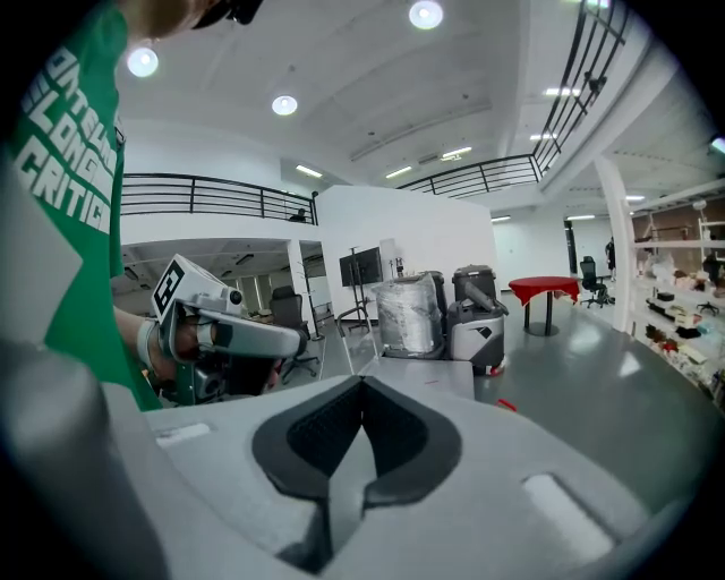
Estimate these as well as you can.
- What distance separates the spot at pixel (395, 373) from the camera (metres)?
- I'd say 1.576 m.
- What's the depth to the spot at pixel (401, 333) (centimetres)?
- Approximately 186.8 cm.
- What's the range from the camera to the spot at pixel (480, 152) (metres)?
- Around 4.950 m.
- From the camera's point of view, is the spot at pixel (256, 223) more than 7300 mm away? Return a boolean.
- false
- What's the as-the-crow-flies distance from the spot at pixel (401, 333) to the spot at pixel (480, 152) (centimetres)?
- Close to 824.7 cm.
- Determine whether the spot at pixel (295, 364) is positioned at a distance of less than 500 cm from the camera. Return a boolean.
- true
